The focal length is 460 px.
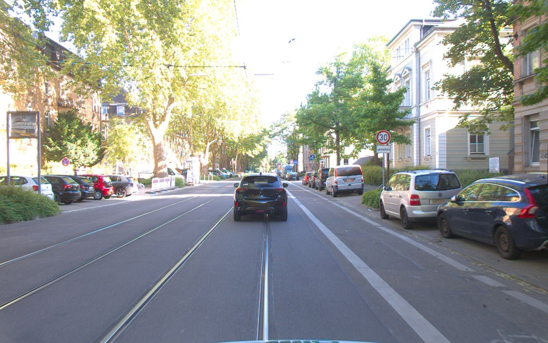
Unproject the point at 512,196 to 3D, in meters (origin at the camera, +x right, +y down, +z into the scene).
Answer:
(4.49, 0.51, 8.84)

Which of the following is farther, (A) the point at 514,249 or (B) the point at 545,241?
(A) the point at 514,249

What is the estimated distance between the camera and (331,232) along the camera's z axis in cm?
1207

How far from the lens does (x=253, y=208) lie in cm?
1345

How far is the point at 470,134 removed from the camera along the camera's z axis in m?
29.6

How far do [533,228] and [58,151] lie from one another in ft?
147

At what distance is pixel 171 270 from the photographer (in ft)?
24.0

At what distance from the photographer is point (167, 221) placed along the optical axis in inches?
577

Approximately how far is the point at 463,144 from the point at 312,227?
20065 mm

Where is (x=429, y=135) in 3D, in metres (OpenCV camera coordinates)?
(10.46, -2.21, 31.93)

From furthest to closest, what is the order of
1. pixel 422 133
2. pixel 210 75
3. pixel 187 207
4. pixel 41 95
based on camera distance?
1. pixel 41 95
2. pixel 210 75
3. pixel 422 133
4. pixel 187 207

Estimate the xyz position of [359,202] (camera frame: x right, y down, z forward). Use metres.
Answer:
(4.16, 1.65, 23.80)

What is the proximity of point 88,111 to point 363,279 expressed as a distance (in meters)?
57.2

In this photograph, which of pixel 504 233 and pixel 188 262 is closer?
pixel 188 262

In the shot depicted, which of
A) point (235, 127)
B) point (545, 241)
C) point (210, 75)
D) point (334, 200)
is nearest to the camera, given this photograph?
point (545, 241)

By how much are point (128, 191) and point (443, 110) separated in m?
21.3

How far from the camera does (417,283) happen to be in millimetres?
6652

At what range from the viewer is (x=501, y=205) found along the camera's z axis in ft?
29.3

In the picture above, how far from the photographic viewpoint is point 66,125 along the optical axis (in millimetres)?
45202

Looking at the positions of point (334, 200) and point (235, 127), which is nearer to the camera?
point (334, 200)

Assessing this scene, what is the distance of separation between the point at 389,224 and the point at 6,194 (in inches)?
513

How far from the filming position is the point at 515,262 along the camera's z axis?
8.48m

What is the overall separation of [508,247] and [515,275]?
1.35 meters
